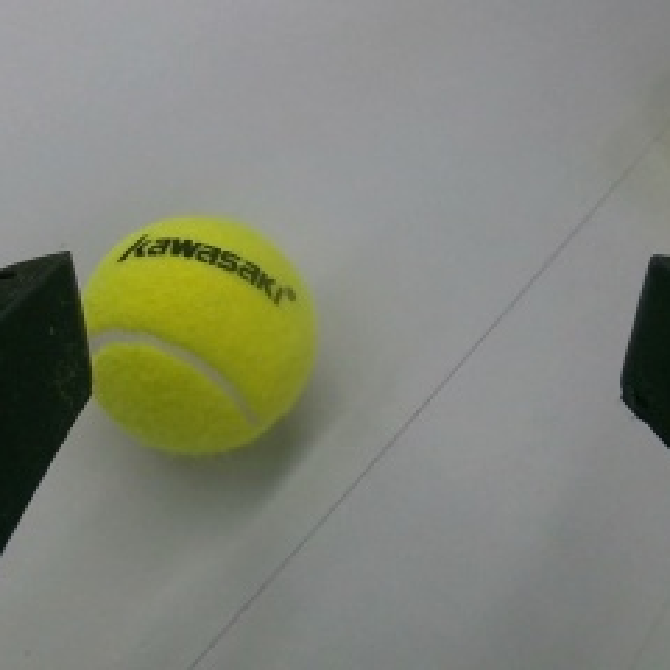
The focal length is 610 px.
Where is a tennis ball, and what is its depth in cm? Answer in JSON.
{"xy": [202, 322], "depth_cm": 14.2}
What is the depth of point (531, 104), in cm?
26.9
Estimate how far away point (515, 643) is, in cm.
16.9
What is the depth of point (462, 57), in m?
0.28
